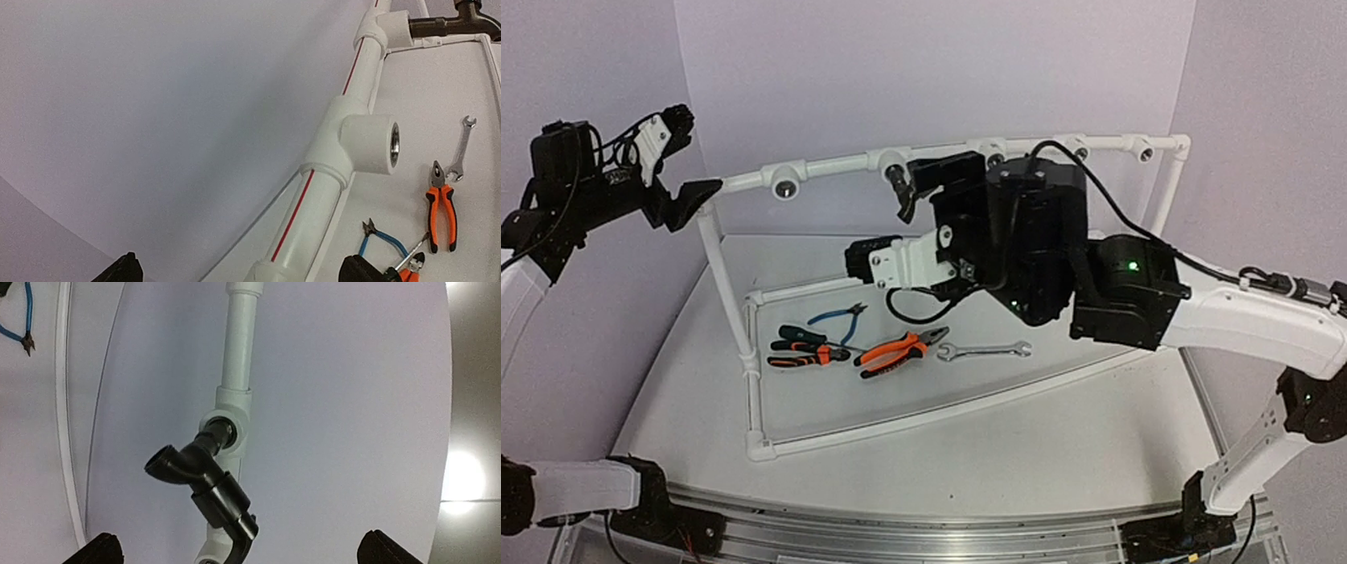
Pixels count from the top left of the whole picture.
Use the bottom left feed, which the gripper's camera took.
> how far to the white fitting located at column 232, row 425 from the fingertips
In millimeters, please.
I'd put it at 148 mm.
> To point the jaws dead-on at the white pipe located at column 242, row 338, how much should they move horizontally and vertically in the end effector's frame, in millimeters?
That's 2 mm right and 32 mm up.
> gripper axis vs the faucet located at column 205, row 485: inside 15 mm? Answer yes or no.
No
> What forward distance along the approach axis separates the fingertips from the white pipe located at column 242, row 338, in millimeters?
Estimated 184 mm.
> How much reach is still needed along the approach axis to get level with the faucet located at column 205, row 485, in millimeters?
It's 67 mm.
